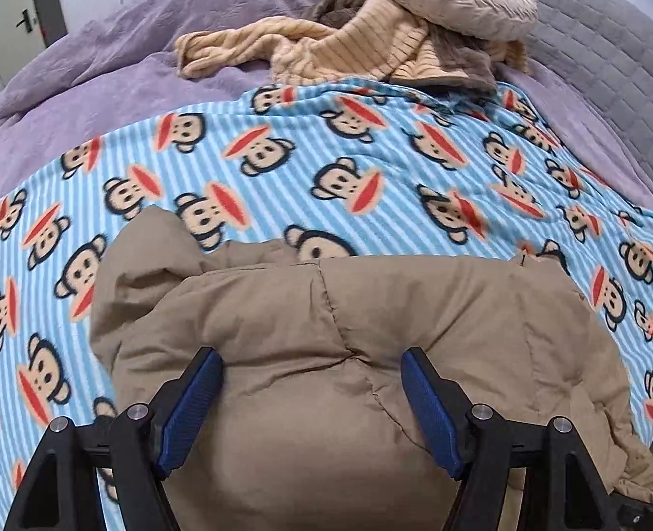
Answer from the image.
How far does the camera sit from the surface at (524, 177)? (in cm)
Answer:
32.8
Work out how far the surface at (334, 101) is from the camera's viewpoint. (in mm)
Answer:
344
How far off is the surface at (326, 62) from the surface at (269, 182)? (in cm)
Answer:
30.5
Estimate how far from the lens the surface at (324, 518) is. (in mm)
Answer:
84
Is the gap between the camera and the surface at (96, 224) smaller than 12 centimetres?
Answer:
Nope.
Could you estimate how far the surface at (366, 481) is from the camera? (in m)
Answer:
0.088
